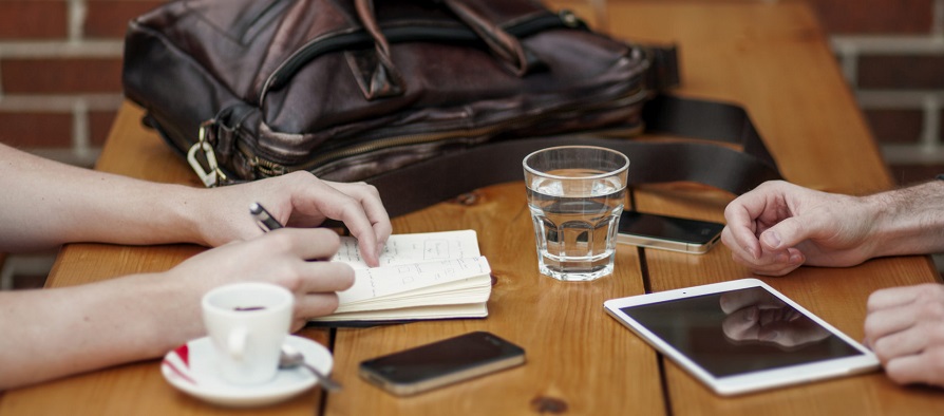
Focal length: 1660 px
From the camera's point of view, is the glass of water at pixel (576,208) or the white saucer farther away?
The glass of water.

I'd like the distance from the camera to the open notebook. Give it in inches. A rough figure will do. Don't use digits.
Forty-seven inches.

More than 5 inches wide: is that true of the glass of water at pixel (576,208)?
Nope.

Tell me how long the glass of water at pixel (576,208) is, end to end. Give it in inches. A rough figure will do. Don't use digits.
Four inches.

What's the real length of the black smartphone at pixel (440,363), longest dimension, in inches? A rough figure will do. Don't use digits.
Four inches.

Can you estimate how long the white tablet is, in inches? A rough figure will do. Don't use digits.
Eight inches.

